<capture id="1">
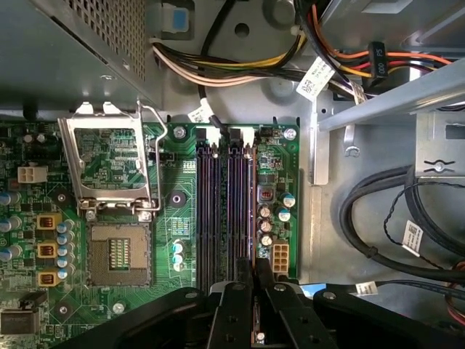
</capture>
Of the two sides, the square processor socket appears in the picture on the left.
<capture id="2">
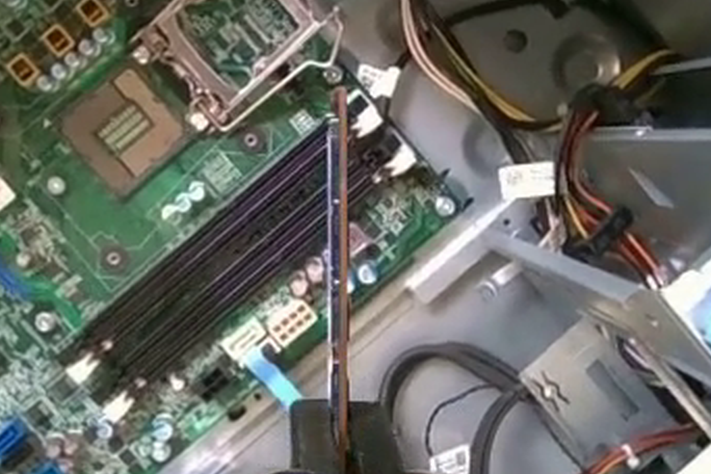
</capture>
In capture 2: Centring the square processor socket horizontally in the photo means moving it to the right.
